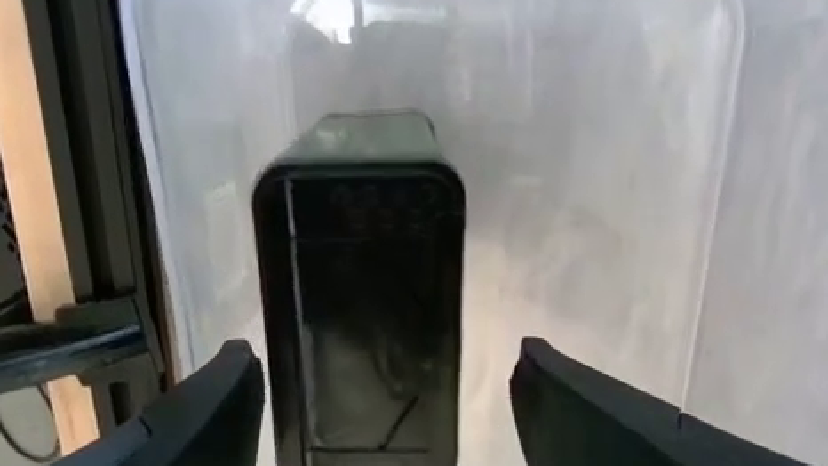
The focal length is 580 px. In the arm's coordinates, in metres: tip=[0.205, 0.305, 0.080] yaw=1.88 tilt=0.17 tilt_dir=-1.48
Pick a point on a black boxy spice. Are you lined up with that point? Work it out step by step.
Black boxy spice: pixel (363, 301)
Spot straight below the gripper: (384, 373)
Offset right in the picture ≈ -0.002 m
Offset up in the picture ≈ 0.021 m
Picture right, in the arm's axes = (cos(yaw), sin(yaw)) = (cos(1.88), sin(1.88)) = (-0.304, 0.953)
Picture up, in the arm's axes = (-sin(yaw), cos(yaw)) = (-0.953, -0.304)
Move = offset right * picture right + offset up * picture up = -0.002 * (-0.304, 0.953) + 0.021 * (-0.953, -0.304) = (-0.019, -0.008) m
Goal = tip + move = (0.205, 0.305) + (-0.019, -0.008) = (0.186, 0.297) m
Length of the move = sqrt((-0.019)^2 + (-0.008)^2) = 0.021 m
Lined up (within 0.02 m)? 0.021 >= 0.02, so no
